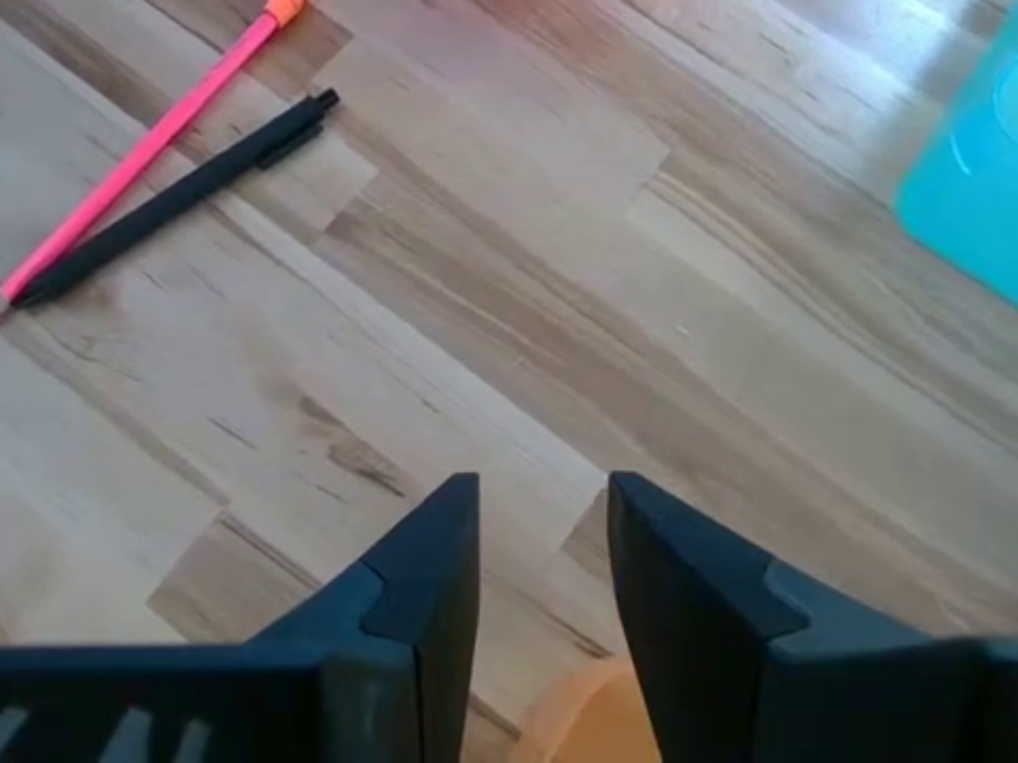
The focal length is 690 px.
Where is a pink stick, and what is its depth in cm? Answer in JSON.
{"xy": [181, 115], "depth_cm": 27.5}
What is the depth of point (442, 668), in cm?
6.7
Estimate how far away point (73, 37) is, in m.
0.285
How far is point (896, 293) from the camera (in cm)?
27.8
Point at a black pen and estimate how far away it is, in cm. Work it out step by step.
Location: (266, 147)
Edges: (14, 308), (339, 99)
Apparent size = √((339 − 14)² + (308 − 99)²) = 386 px
Physical size ≈ 14.8 cm
Distance = focal length × physical size / apparent size = 690 × 14.8 / 386 = 26.5 cm
